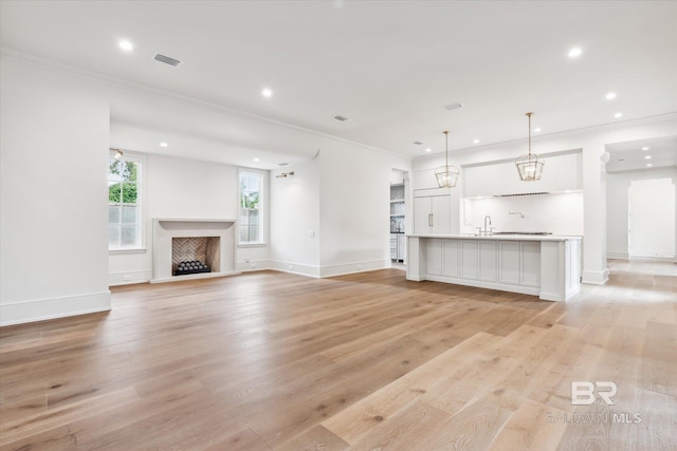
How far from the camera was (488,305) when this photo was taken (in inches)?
175

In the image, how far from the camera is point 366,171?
8.02 meters

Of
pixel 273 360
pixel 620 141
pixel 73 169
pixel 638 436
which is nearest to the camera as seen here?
pixel 638 436

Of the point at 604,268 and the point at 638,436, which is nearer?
the point at 638,436

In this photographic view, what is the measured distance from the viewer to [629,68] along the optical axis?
397cm

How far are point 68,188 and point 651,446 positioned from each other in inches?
225

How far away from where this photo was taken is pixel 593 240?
251 inches

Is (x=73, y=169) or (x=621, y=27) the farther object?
(x=73, y=169)

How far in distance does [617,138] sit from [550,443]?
6793 mm

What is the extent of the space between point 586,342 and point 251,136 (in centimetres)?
567

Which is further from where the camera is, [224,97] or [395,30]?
[224,97]

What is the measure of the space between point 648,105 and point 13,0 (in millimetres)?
8239

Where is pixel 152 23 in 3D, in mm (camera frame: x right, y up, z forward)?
(-1816, 1976, 3127)

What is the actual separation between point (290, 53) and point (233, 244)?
5.19 m

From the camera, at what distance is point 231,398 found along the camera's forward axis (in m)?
2.06

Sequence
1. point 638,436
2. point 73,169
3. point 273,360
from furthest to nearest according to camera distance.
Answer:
1. point 73,169
2. point 273,360
3. point 638,436

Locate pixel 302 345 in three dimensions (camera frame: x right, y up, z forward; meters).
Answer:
(-0.34, -1.13, 2.99)

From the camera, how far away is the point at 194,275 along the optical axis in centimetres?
715

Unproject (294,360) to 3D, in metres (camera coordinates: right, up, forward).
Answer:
(-0.36, -1.12, 2.65)

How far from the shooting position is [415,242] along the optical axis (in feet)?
21.4

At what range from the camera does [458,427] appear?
1765 mm

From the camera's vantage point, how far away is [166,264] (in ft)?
22.1

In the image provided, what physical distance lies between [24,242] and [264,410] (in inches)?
149
